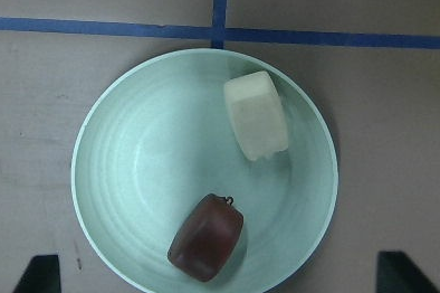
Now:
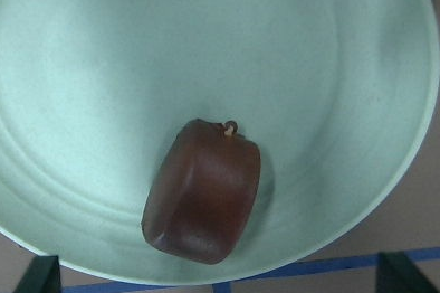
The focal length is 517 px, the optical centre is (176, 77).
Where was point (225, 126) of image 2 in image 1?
[226, 199]
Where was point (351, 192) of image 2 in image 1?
[289, 255]
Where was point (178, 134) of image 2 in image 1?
[198, 203]
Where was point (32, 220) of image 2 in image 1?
[104, 239]
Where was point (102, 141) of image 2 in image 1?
[154, 200]
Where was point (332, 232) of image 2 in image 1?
[276, 279]
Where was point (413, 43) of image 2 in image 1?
[326, 168]
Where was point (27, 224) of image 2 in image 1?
[101, 240]
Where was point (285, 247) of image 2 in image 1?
[247, 287]
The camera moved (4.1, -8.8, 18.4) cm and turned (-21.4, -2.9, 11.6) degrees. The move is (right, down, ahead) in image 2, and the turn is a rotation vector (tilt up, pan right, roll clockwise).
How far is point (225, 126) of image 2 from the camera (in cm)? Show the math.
Same point in image 1: (226, 199)
Lens distortion: small
Without the rotation = (226, 199) rotated by (21.4, 2.9, -11.6) degrees = (256, -11)
Parallax in y = -11 - 126 = -137 px
Pixels from centre = -11 - 77 = -88 px
Depth = (focal length * move down - pixels from centre * move ahead) / parallax = (517 * (-8.8) - (-88) * 18.4) / (-137) = (-4549.6 - (-1619.2)) / (-137) = -2930.4 / (-137) = 21.4 cm
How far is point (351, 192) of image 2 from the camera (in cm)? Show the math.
Same point in image 1: (289, 255)
Lens distortion: small
Without the rotation = (289, 255) rotated by (21.4, 2.9, -11.6) degrees = (324, 30)
Parallax in y = 30 - 192 = -162 px
Pixels from centre = 30 - 77 = -47 px
Depth = (focal length * move down - pixels from centre * move ahead) / parallax = (517 * (-8.8) - (-47) * 18.4) / (-162) = (-4549.6 - (-864.8)) / (-162) = -3684.8 / (-162) = 22.7 cm
